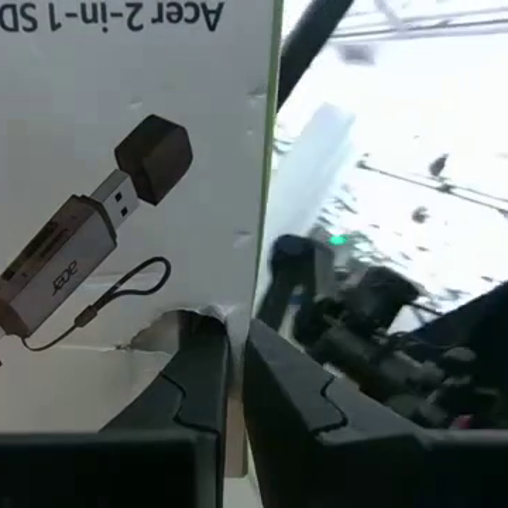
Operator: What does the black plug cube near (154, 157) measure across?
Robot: 1.4 centimetres
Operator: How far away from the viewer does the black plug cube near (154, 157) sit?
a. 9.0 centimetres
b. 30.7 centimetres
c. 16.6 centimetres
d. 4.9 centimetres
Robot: a
